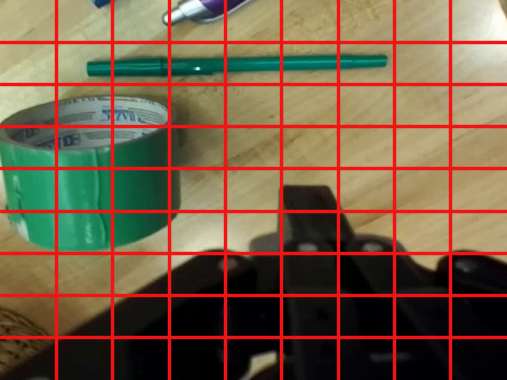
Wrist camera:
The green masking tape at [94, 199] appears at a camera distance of 21 centimetres.
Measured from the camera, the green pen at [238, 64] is 29 centimetres away.
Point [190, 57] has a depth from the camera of 29 centimetres.
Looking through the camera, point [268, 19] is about 28 centimetres away.
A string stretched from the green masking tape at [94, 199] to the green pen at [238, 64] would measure 12 centimetres.
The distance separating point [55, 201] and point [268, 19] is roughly 14 centimetres.
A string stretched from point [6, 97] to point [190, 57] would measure 10 centimetres.
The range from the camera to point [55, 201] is 21 centimetres.
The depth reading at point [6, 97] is 29 centimetres.
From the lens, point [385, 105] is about 30 centimetres away.
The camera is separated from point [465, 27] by 29 centimetres.
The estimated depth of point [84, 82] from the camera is 29 centimetres.
